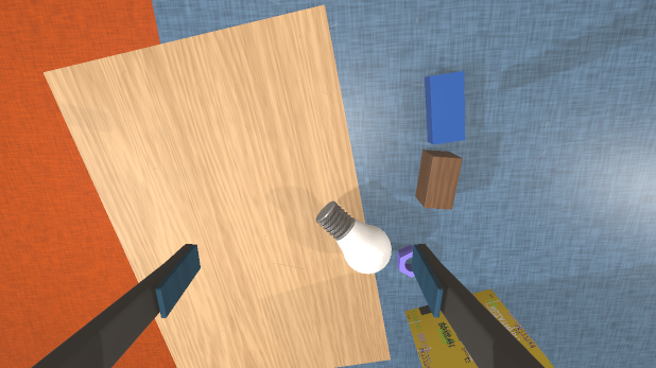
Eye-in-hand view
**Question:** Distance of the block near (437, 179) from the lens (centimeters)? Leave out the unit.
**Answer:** 24.6

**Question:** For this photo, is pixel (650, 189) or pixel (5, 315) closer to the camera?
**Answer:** pixel (650, 189)

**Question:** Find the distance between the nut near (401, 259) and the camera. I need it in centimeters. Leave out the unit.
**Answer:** 28.7

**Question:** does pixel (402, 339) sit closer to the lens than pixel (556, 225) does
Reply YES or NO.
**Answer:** NO

